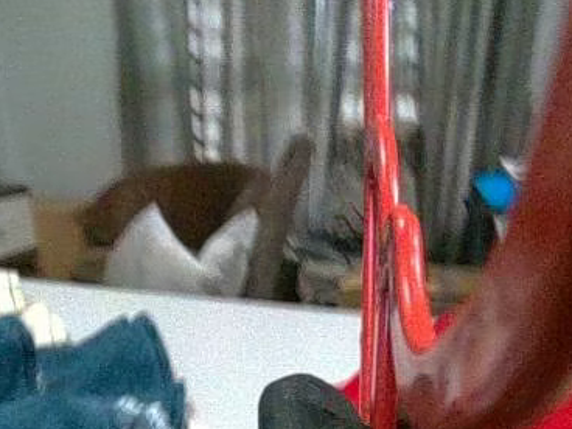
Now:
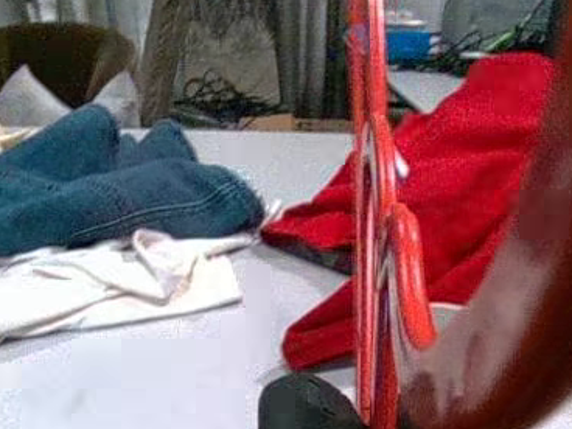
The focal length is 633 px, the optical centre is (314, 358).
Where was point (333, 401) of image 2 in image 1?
on the gripper
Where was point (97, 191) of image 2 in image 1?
out of view
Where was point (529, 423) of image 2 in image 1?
on the gripper
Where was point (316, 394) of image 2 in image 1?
on the gripper
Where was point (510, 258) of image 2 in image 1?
on the gripper
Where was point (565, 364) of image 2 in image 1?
on the gripper
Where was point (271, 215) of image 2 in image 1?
out of view
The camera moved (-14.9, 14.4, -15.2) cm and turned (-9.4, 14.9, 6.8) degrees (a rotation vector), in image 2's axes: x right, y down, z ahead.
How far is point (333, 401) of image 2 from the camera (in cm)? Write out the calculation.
Match in image 1: it moves with the camera, so can't triangulate
Depth ≈ 7.8 cm
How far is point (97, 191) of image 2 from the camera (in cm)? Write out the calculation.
Match in image 1: out of view, so can't triangulate
Depth ≈ 43.5 cm
